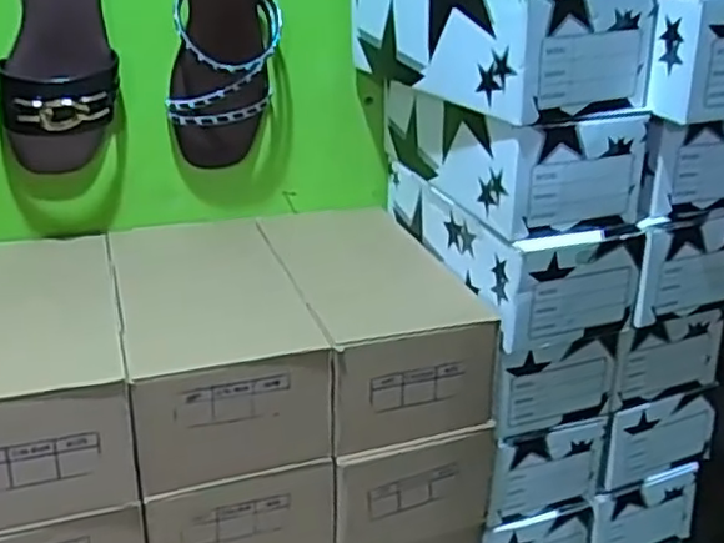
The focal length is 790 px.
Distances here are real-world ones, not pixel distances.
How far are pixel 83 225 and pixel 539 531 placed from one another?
1.692 feet

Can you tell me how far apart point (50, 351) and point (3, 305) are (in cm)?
8.8

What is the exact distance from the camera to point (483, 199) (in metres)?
0.626

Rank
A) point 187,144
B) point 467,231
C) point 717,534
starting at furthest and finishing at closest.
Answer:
point 717,534, point 187,144, point 467,231

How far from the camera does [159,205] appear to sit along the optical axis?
0.770 meters

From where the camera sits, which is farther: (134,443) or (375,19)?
(375,19)

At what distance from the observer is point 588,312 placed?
25.28 inches

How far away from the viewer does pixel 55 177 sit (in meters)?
0.733

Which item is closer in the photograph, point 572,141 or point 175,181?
point 572,141

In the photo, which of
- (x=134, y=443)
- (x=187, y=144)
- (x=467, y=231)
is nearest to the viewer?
(x=134, y=443)

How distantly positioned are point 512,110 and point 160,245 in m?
0.354

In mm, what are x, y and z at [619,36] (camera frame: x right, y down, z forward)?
(190, -173, 567)

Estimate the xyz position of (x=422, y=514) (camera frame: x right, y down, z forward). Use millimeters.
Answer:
(51, 204, 669)

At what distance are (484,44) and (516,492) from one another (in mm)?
392

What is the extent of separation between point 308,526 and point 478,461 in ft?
0.491

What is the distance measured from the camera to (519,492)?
708 mm

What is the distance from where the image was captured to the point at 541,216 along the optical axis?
597mm

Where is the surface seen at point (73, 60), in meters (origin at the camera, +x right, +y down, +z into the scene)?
(-0.245, -0.179, 0.677)

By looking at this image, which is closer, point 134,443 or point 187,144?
point 134,443

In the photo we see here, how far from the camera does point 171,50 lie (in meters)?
0.705

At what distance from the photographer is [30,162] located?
0.716 metres

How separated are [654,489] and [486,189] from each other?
37.5 centimetres

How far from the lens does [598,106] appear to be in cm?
58.3
